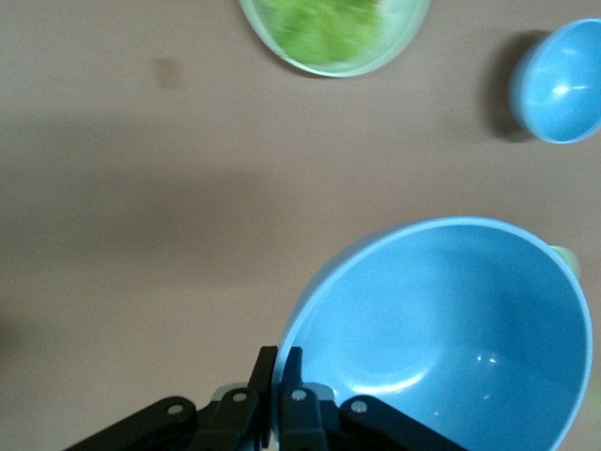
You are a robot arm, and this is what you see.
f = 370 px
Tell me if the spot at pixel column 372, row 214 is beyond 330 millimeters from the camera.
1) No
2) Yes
2)
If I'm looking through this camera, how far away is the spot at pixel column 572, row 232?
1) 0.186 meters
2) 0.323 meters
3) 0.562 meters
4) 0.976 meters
3)
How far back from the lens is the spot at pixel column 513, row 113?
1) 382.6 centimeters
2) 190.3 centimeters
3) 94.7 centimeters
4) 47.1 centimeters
4)
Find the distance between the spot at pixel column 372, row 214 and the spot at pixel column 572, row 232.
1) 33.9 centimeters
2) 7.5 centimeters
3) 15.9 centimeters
1)
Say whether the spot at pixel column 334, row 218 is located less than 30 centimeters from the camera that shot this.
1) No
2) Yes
1)
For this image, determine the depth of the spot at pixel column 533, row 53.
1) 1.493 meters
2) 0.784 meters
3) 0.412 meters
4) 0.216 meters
3)
